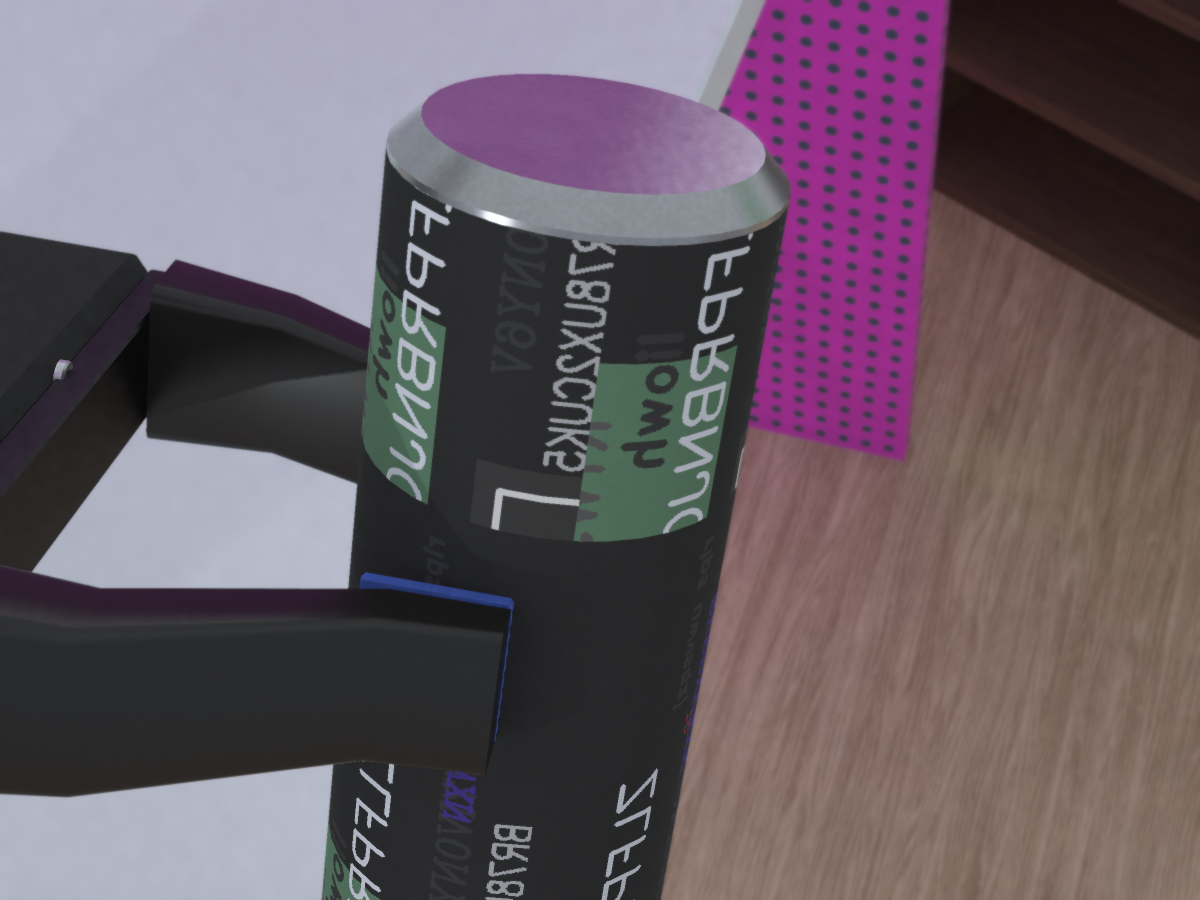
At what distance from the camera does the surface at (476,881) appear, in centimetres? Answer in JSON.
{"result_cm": 28.7}
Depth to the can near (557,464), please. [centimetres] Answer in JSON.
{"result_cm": 25.5}
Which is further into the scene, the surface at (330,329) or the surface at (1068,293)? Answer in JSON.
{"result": "surface at (1068,293)"}
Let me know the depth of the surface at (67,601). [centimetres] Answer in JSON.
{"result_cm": 24.7}
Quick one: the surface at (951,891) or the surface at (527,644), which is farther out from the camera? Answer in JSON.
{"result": "surface at (951,891)"}
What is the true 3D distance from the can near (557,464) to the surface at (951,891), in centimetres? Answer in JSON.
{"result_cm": 115.6}
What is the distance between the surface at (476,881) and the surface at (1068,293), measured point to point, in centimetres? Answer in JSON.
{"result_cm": 143.9}
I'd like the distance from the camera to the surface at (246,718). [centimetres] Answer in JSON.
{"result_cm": 25.6}
